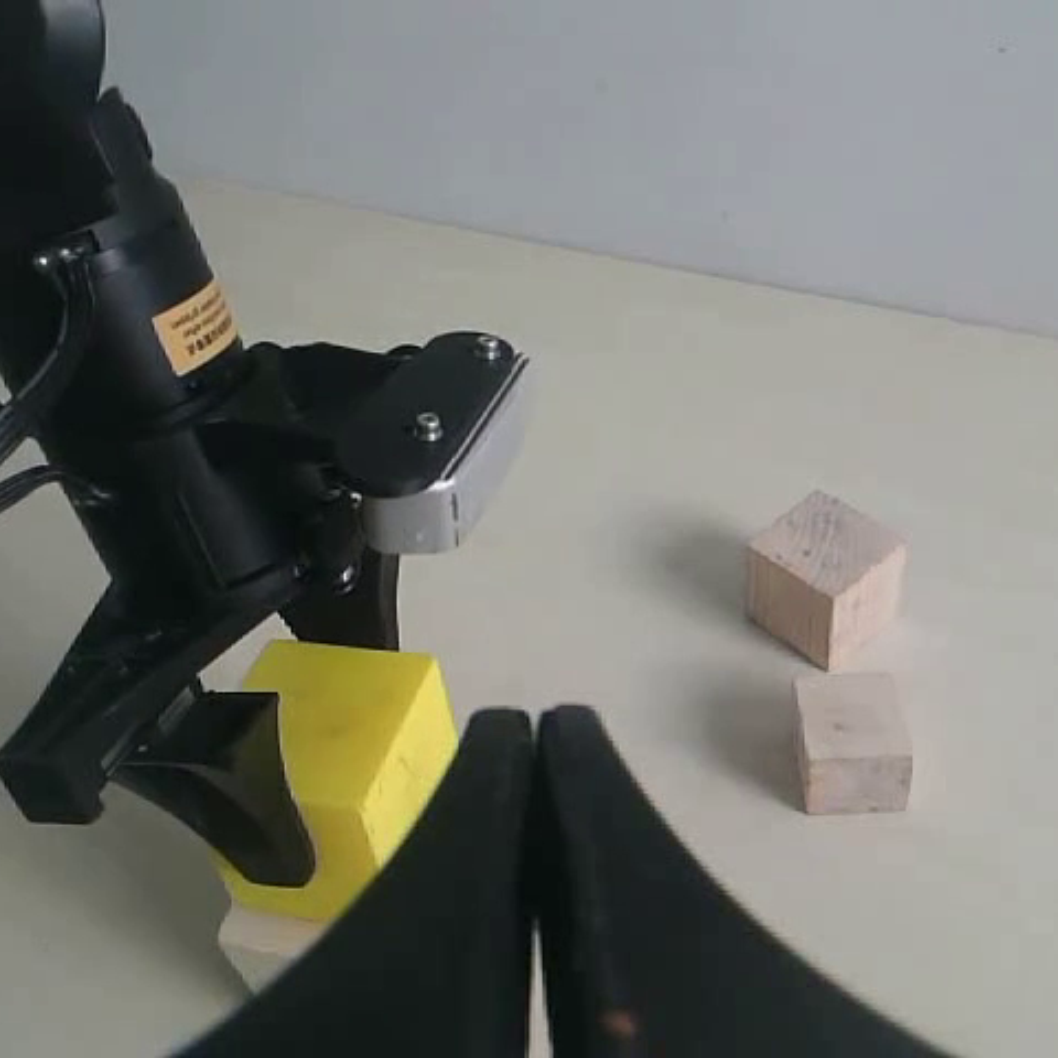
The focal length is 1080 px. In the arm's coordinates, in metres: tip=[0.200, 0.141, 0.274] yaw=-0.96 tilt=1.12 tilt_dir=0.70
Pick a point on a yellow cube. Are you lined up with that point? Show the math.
Yellow cube: pixel (364, 715)
Going straight down, the gripper lands: below the picture
Gap right in the picture ≈ -0.082 m
Gap up in the picture ≈ 0.129 m
Picture right, in the arm's axes = (cos(yaw), sin(yaw)) = (cos(-0.96), sin(-0.96)) = (0.574, -0.819)
Picture up, in the arm's axes = (-sin(yaw), cos(yaw)) = (0.819, 0.574)
Move = gap right × picture right + gap up × picture up = -0.082 × (0.574, -0.819) + 0.129 × (0.819, 0.574) = (0.059, 0.141) m
Goal = tip + move = (0.200, 0.141) + (0.059, 0.141) = (0.259, 0.282) m
Length of the move = √(0.059² + 0.141²) = 0.153 m
Lined up (within 0.02 m)? 0.153 ≥ 0.02, so no
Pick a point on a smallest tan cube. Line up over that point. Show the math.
Smallest tan cube: pixel (856, 743)
Going straight down, the gripper lands: below the picture
Gap right in the picture ≈ 0.085 m
Gap up in the picture ≈ 0.160 m
Picture right, in the arm's axes = (cos(yaw), sin(yaw)) = (cos(-0.96), sin(-0.96)) = (0.574, -0.819)
Picture up, in the arm's axes = (-sin(yaw), cos(yaw)) = (0.819, 0.574)
Move = gap right × picture right + gap up × picture up = 0.085 × (0.574, -0.819) + 0.160 × (0.819, 0.574) = (0.180, 0.022) m
Goal = tip + move = (0.200, 0.141) + (0.180, 0.022) = (0.380, 0.163) m
Length of the move = √(0.180² + 0.022²) = 0.181 m
Lined up already (within 0.02 m)? 0.181 ≥ 0.02, so no
